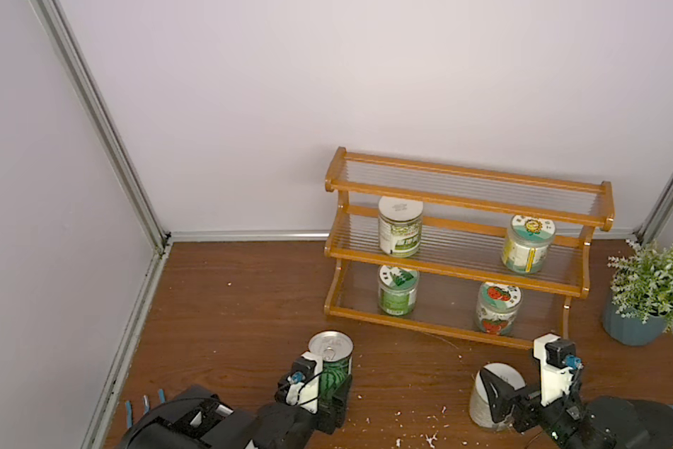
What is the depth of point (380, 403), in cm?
96.2
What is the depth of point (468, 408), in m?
0.941
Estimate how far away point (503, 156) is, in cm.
108.5
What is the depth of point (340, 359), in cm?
86.1
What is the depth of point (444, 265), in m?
0.969
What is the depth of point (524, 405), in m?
0.698
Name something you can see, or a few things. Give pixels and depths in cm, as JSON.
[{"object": "yellow green lidded seed jar", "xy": [528, 243], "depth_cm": 90.6}, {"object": "white green seed can", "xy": [400, 218], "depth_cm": 91.9}, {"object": "strawberry seed can", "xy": [496, 314], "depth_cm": 98.5}, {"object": "green seed can", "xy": [398, 287], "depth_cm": 101.2}, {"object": "wooden three-tier shelf", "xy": [468, 254], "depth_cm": 99.0}, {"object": "potted green plant", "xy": [652, 290], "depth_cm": 90.0}]
